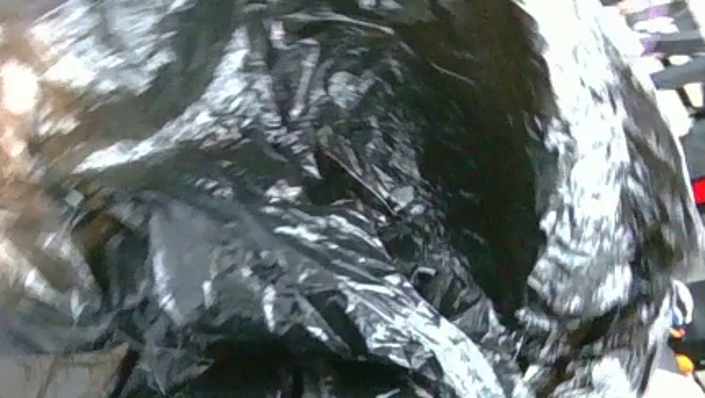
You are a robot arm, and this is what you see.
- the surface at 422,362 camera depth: 10 cm
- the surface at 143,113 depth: 13 cm
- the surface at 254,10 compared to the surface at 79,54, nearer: the surface at 79,54
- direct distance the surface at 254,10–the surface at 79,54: 4 cm
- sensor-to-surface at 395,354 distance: 10 cm
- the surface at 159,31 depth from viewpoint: 13 cm
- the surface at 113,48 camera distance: 12 cm
